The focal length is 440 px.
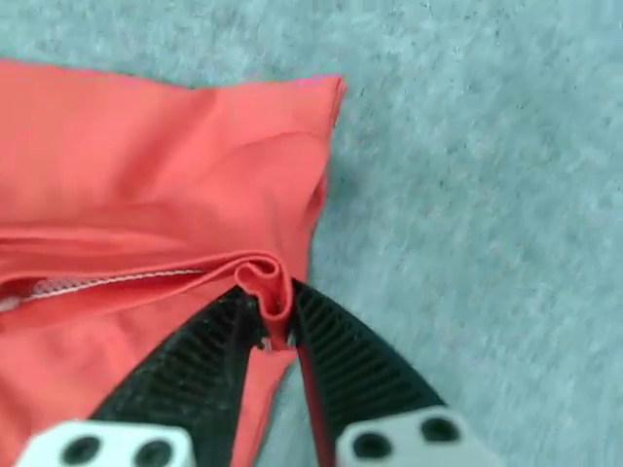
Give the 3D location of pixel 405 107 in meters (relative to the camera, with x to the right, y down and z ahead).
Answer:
(0.053, -0.064, 0.235)

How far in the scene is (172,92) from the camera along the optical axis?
0.191m

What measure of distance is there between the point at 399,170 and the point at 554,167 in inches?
3.53

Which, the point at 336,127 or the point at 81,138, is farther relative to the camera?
the point at 336,127

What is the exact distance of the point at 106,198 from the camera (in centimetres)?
19.1

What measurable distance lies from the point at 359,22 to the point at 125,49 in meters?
0.117

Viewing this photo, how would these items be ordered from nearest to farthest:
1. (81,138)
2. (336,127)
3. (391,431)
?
(391,431)
(81,138)
(336,127)

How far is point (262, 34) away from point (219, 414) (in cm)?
19.1

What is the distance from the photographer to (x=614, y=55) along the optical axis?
0.250 m

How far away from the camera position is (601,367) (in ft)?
0.852

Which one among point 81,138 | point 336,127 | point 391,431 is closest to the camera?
point 391,431

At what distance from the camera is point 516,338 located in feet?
0.826

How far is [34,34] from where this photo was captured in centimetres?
20.7

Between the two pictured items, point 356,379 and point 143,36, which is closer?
point 356,379

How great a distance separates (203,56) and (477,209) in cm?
16.5

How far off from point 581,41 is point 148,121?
0.236 meters

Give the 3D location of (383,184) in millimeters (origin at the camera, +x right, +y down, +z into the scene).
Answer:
(41, -23, 236)

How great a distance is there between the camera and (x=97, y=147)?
7.48 inches

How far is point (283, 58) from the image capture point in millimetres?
224

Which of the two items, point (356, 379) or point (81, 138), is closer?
point (356, 379)

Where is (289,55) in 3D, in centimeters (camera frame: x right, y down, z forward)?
(-0.8, -8.7, 22.5)

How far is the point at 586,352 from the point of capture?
0.258 metres

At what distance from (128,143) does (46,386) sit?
0.110 m
